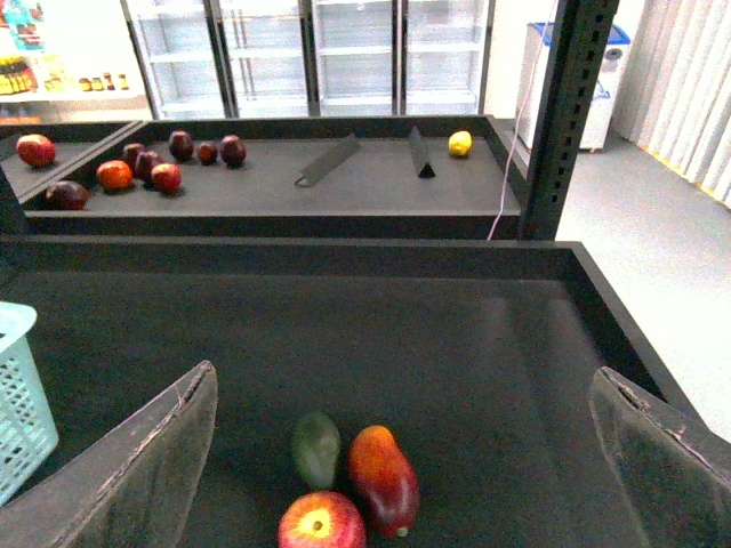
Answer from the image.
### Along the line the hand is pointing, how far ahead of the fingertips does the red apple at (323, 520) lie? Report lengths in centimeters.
I'd say 16.6 cm.

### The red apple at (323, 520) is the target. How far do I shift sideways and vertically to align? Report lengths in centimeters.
The offset is 4.6 cm left and 31.9 cm down.

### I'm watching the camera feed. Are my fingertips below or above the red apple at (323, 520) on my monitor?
The fingertips appear above the red apple at (323, 520) in the photo.

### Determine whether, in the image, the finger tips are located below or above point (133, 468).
In the image, the finger tips are above point (133, 468).

